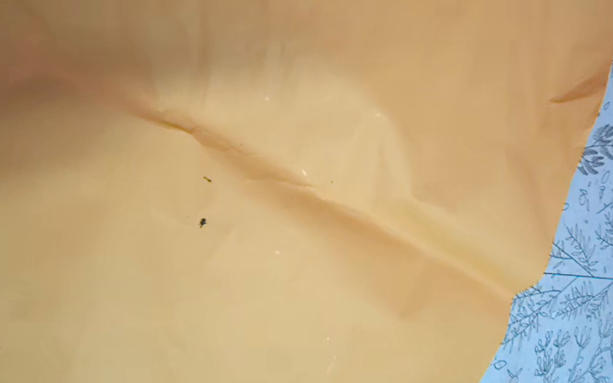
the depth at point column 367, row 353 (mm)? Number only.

223

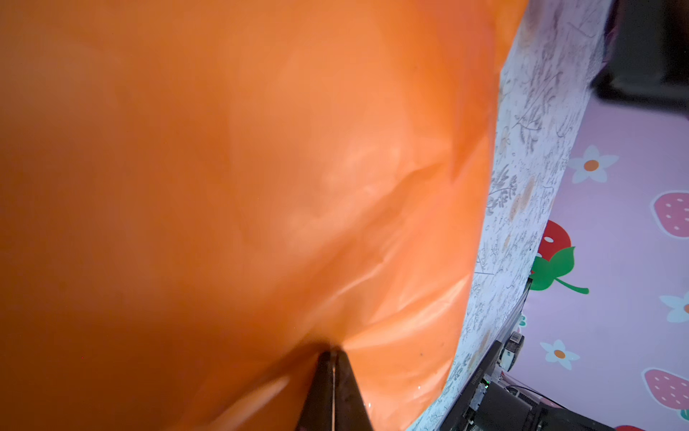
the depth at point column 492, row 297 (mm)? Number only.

291

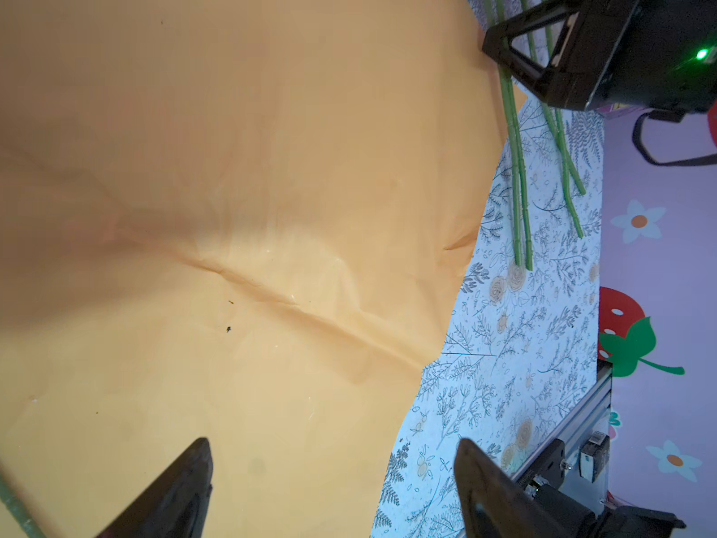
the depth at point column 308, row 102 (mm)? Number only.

186

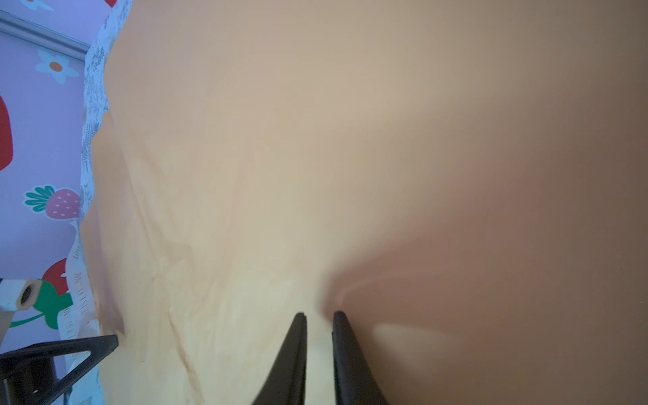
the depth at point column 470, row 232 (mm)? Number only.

72

